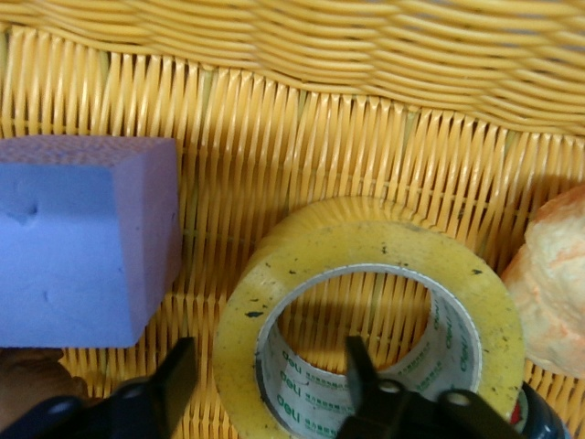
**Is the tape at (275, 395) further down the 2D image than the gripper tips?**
Yes.

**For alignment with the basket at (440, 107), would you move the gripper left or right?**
right

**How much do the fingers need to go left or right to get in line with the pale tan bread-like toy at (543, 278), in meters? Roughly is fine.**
It comes to 0.10 m right.

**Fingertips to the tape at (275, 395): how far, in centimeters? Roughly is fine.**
3 cm.

